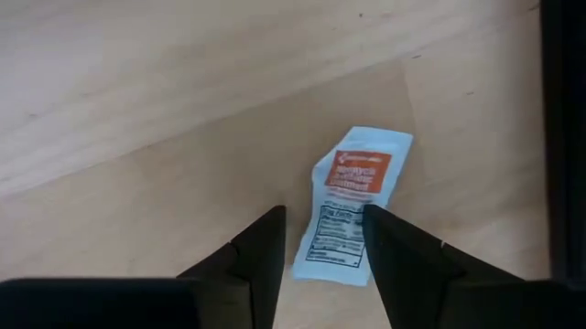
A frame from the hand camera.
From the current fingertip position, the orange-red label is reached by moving 1.2 centimetres to the right, 1.9 centimetres up and 0.1 centimetres forward.
